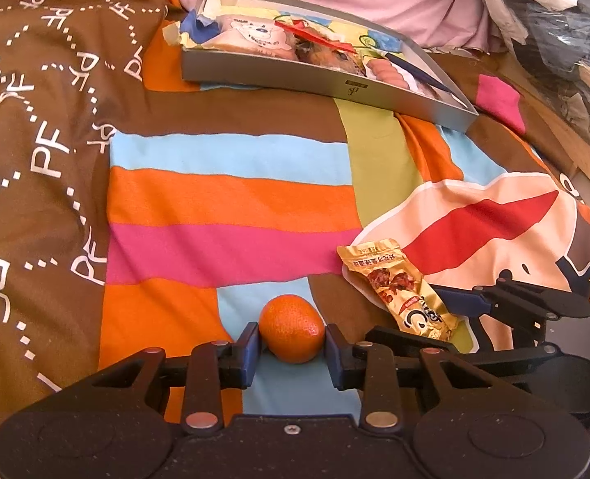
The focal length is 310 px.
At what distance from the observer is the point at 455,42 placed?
473 mm

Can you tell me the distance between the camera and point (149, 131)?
0.218 m

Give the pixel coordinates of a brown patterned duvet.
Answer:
(22, 139)

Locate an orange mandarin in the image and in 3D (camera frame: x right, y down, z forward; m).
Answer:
[292,329], at (-0.001, 0.039, 0.131)

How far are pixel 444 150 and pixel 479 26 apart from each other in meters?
0.457

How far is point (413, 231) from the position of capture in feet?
0.842

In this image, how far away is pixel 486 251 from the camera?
0.245 metres

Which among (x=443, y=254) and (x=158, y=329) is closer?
(x=158, y=329)

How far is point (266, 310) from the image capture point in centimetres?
14.0

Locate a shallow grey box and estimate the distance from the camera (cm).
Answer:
[330,82], 27.2 cm

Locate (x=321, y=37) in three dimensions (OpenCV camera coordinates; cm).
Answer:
(2.9, -22.4, 28.6)

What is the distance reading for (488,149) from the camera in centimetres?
33.7

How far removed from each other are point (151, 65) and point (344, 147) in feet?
0.669

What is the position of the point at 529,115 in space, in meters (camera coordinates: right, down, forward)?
(0.374, -0.206, 0.356)

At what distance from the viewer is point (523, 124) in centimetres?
34.7

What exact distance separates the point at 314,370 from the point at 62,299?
0.437ft

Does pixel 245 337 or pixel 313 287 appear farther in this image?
pixel 313 287

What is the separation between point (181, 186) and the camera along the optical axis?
19.5 centimetres

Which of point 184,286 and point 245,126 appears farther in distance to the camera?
point 245,126

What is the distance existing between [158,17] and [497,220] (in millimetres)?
418
